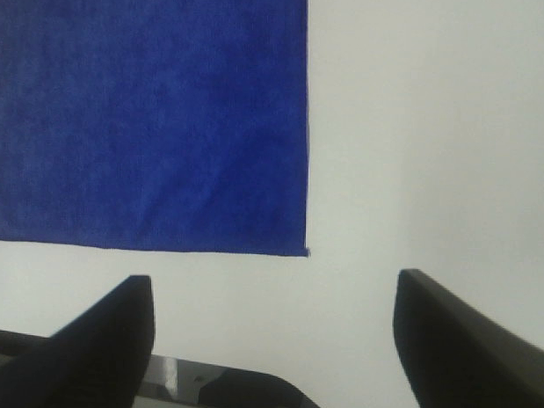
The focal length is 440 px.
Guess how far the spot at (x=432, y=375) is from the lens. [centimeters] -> 9.9 cm
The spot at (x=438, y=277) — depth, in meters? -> 0.264 m
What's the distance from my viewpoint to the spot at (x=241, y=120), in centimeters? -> 30.7 cm
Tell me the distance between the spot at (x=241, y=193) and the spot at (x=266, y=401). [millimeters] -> 146 mm
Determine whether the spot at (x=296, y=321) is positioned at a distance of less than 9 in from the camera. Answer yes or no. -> no
